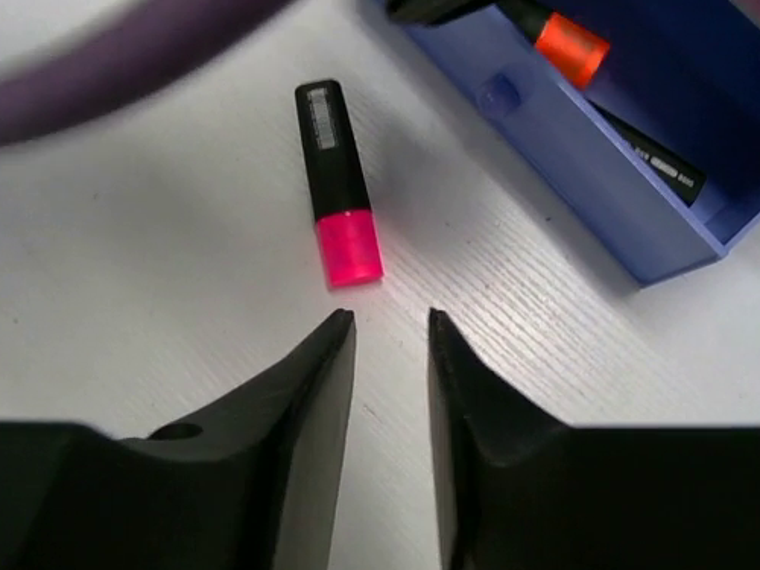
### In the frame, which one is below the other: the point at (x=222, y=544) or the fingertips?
In the frame, the point at (x=222, y=544) is below the fingertips.

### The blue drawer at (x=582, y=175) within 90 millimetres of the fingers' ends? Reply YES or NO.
NO

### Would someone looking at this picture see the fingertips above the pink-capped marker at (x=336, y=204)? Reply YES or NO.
NO.

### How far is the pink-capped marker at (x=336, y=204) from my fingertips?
Estimated at 142 millimetres.

